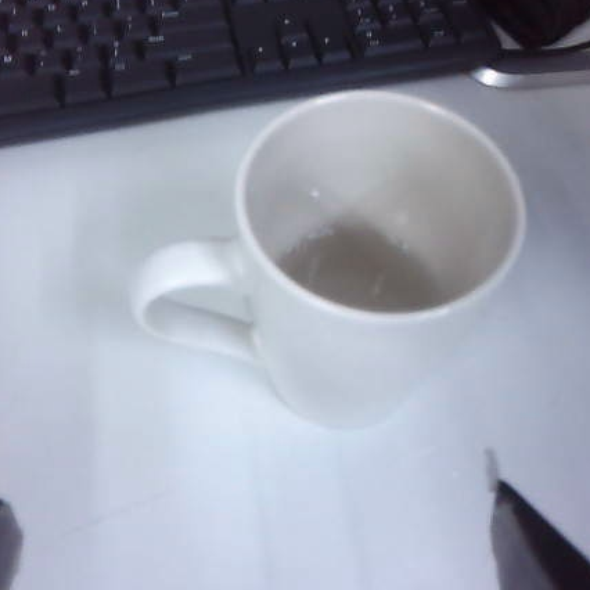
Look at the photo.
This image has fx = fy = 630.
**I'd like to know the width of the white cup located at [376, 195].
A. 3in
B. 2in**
A

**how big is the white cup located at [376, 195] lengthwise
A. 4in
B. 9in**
A

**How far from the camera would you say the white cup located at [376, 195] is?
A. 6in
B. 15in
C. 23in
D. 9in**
D

